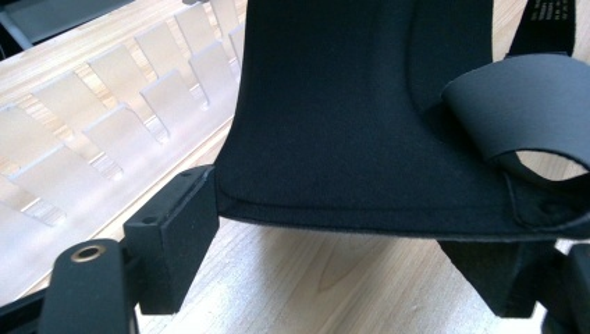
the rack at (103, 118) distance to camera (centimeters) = 16.9
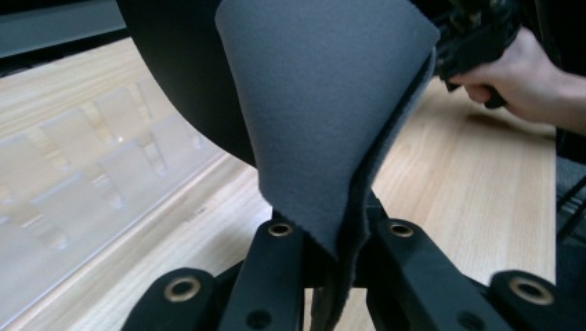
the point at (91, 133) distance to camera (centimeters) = 23.8
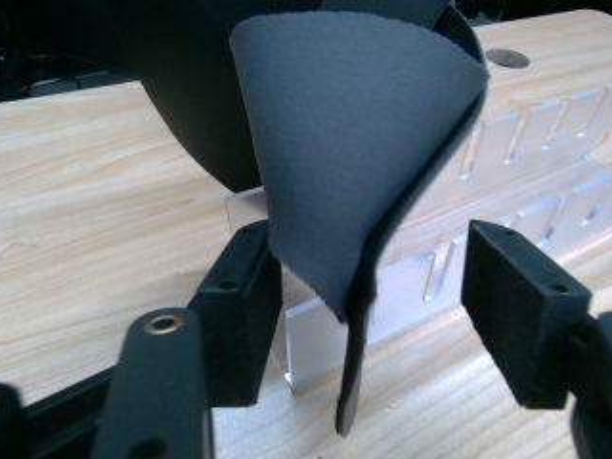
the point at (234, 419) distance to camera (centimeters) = 18.4
